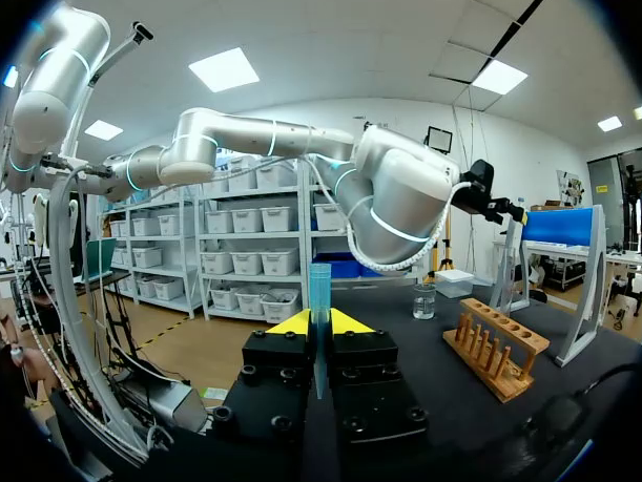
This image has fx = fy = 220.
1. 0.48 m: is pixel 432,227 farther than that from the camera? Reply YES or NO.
NO.
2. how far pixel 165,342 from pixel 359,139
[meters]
Around 3.015 m.
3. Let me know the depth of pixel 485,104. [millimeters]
Around 1977 mm.
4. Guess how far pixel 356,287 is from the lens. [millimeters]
Around 2292 mm.
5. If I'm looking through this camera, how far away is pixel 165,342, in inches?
Around 59.9 in.
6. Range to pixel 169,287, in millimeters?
Around 2319 mm.
